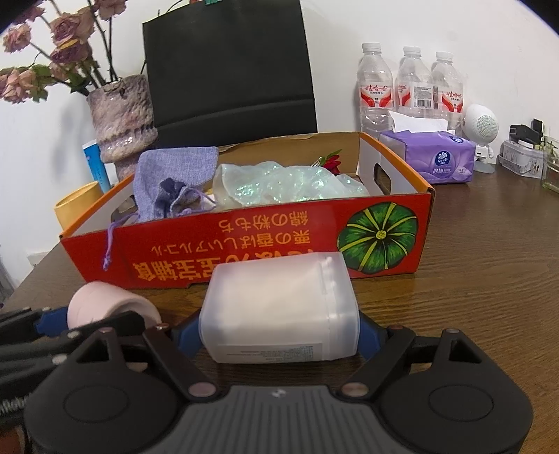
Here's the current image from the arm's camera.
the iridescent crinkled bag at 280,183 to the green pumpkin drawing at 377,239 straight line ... 0.08 m
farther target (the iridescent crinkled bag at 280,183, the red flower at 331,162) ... the red flower
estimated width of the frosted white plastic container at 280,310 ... 0.07 m
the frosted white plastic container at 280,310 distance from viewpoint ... 0.12 m
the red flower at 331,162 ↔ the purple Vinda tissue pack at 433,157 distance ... 0.15 m
